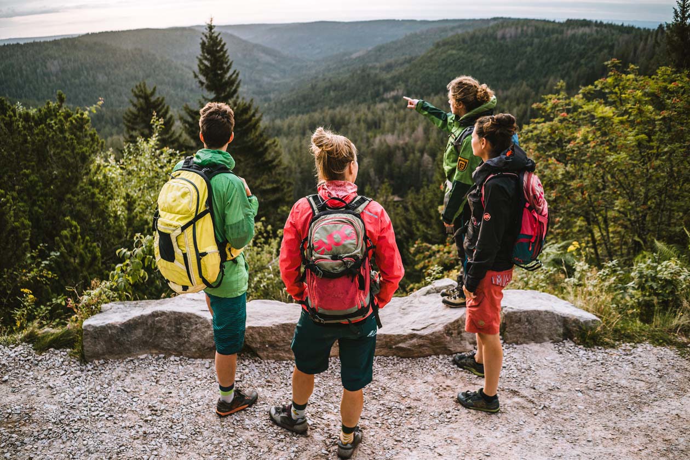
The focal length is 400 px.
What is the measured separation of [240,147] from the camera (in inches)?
1031

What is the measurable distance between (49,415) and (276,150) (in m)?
28.6

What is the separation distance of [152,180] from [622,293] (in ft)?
33.9

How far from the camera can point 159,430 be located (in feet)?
10.1

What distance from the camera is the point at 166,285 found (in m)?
5.60

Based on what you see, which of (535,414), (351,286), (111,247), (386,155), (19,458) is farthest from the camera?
(386,155)

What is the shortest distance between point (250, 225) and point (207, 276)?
44 centimetres

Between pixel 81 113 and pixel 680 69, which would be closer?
pixel 81 113

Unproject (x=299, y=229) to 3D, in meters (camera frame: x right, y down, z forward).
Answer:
(-0.27, 0.00, 2.43)

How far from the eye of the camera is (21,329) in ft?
14.3

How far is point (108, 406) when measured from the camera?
331 centimetres

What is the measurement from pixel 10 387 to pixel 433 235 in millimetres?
28261

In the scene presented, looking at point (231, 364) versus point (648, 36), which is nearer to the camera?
point (231, 364)

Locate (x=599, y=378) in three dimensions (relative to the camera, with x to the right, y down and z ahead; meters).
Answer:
(2.36, 1.38, 3.74)

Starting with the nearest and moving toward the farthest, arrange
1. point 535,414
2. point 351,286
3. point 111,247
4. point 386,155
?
point 351,286, point 535,414, point 111,247, point 386,155

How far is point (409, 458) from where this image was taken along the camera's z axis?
9.58 feet

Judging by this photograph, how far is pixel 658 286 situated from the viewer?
4855 mm

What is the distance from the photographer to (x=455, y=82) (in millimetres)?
3543

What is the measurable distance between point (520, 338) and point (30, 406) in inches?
178

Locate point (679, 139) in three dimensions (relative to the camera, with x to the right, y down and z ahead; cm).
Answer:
(641, -174, 773)

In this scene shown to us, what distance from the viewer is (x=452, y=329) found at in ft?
13.4

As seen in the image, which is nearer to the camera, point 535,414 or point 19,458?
point 19,458

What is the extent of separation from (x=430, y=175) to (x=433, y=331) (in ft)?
225
